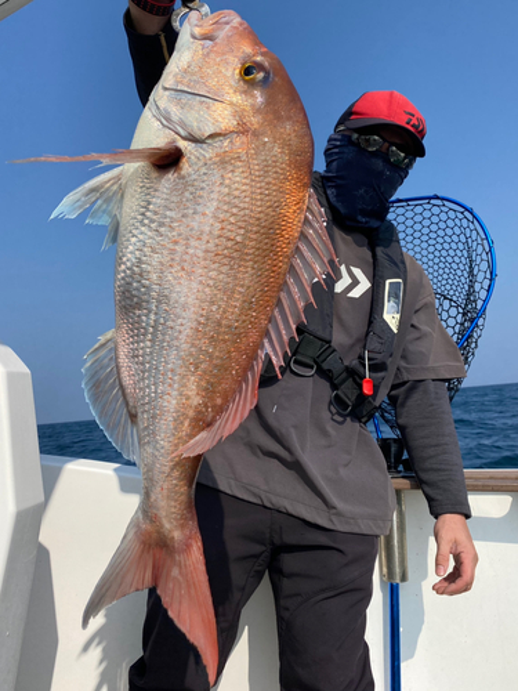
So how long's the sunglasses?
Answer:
Looks like 0.6 feet.
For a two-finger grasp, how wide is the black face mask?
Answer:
Something like 0.7 feet.
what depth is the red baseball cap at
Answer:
4.0 feet or so.
